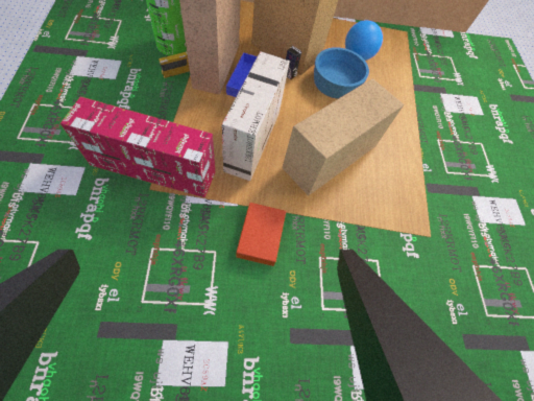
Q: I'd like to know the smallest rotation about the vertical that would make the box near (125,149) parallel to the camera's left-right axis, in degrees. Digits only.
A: 15
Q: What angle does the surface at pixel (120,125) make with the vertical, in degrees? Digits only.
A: 90
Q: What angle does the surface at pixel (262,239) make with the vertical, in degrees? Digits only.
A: 90
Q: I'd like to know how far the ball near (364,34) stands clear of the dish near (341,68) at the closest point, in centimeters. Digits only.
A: 0.8
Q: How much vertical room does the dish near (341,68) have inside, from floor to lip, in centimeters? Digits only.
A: 2.8
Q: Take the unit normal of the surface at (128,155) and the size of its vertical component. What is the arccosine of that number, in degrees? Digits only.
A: 90
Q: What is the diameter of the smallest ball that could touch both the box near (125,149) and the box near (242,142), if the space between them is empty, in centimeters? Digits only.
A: 1.2
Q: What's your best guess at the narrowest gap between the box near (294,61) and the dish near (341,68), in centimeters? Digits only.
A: 2.7
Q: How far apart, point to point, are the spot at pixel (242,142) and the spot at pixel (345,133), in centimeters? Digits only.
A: 12.9
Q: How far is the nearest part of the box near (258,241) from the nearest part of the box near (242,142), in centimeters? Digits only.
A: 4.4
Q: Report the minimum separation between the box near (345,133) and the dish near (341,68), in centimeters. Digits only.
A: 4.8
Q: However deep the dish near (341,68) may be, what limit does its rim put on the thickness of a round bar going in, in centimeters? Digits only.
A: 8.5
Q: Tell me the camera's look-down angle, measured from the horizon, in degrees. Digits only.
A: 63
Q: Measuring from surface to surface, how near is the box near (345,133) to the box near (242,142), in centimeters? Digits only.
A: 3.6
